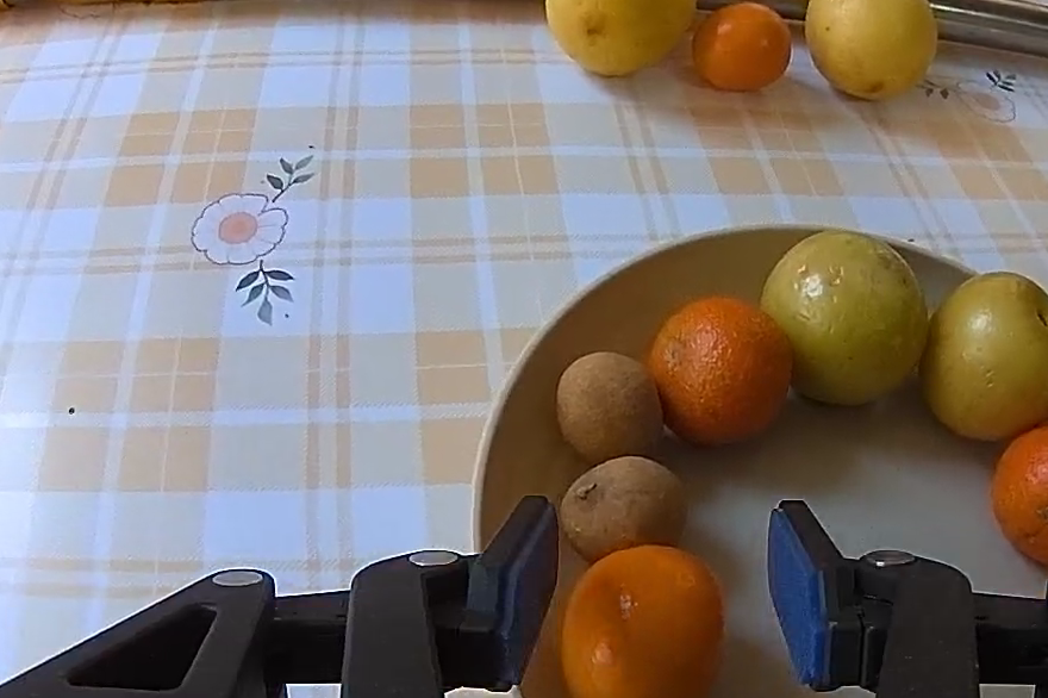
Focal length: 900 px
**The small orange at <743, 48> width?
A. 8.3 centimeters B. 3.9 centimeters**
B

**I need to know which of the beige plate at <883, 472> and the lemon at <617, 5> is farther from the camera.
A. the beige plate B. the lemon**
B

**How far apart, point to point, are the beige plate at <883, 472> and the small orange at <743, 48>?
A. 4.2 centimeters B. 8.5 centimeters C. 17.4 centimeters D. 35.6 centimeters**
C

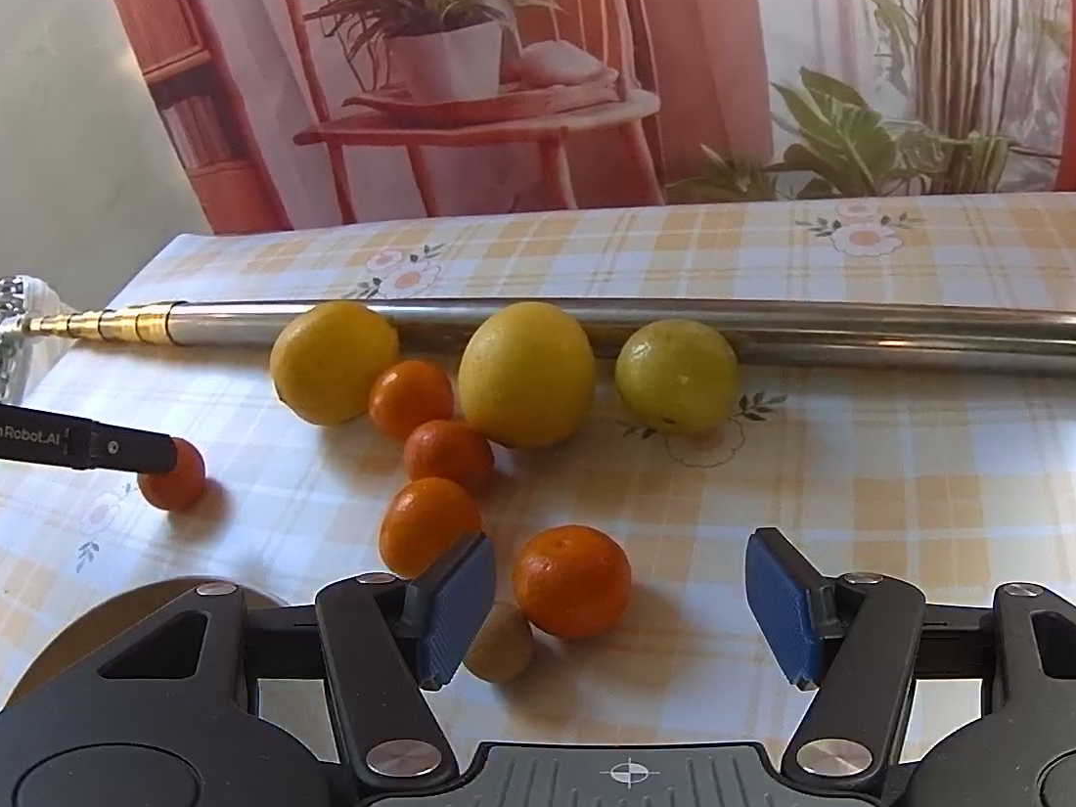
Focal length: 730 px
**The yellow-green round fruit at <679, 375> width?
A. 1.3 centimeters B. 4.7 centimeters C. 8.8 centimeters D. 2.5 centimeters**
B

**How far apart, point to point, are the long metal pole at <847, 336> and the yellow-green round fruit at <679, 375>?
A. 7.5 centimeters B. 4.7 centimeters**
A

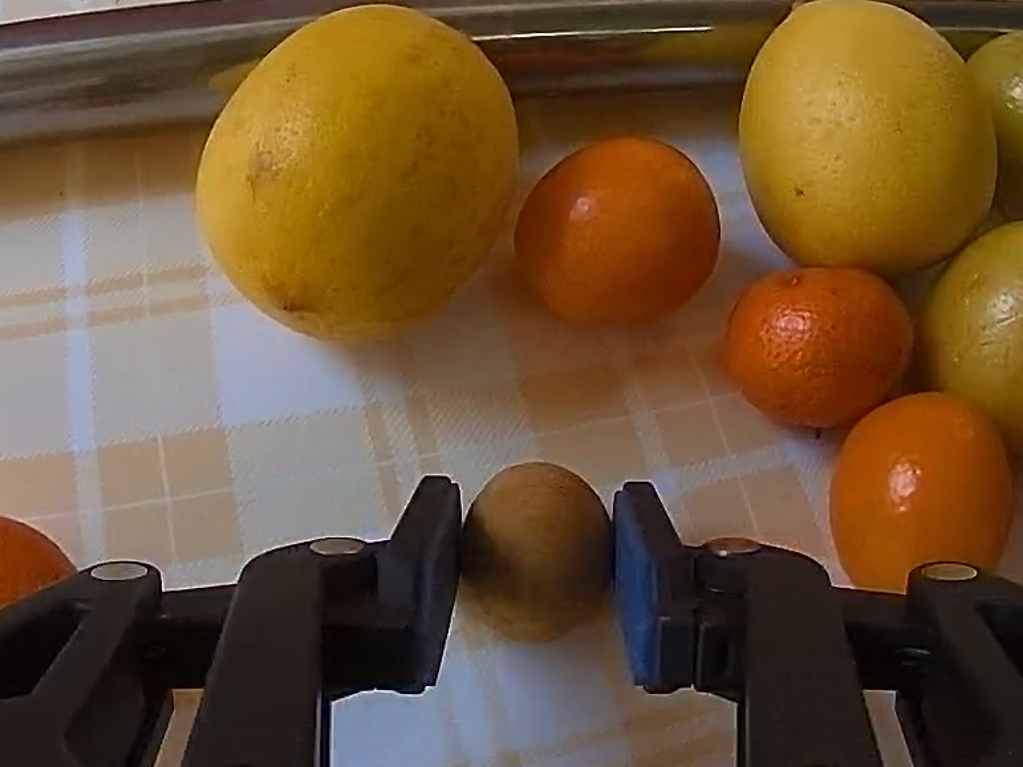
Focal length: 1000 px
**The yellow-green fruit at <360, 163> width?
A. 5.8 centimeters B. 10.9 centimeters**
A

**How far apart, point to point, are the yellow-green fruit at <360, 163> and the small brown round fruit at <536, 546>?
A. 1.1 centimeters B. 3.6 centimeters C. 6.4 centimeters D. 2.0 centimeters**
C

